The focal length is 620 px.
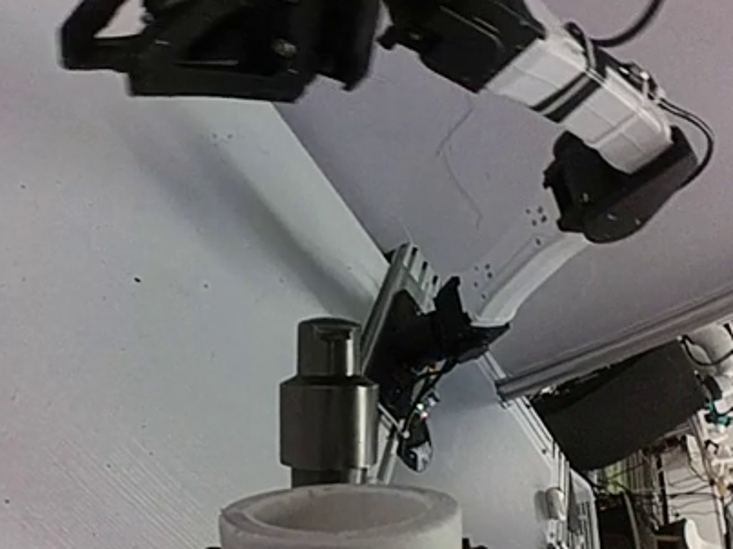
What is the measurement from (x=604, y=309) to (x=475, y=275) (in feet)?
1.043

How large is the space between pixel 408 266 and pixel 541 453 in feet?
1.510

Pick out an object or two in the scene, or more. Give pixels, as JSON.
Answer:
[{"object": "dark metal stem", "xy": [326, 413]}]

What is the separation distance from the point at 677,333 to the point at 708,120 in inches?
13.22

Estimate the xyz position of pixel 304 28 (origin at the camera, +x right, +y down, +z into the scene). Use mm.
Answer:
(-22, -88, 208)

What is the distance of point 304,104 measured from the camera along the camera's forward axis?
83.2 centimetres

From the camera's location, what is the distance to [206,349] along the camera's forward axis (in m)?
0.543

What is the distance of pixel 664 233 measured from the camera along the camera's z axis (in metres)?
0.808

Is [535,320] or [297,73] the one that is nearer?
[297,73]

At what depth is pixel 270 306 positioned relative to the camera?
641mm

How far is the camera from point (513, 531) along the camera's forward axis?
2.862 ft

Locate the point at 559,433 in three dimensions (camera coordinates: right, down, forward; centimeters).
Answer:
(51.2, 42.4, 155.8)

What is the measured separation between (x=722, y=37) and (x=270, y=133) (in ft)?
1.960

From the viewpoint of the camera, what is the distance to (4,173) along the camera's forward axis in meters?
0.428

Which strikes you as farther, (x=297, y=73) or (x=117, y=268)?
(x=117, y=268)

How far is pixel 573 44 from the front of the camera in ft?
1.139

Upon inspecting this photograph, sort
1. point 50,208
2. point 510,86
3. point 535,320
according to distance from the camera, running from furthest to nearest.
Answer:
point 535,320 > point 50,208 > point 510,86

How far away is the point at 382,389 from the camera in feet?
2.362
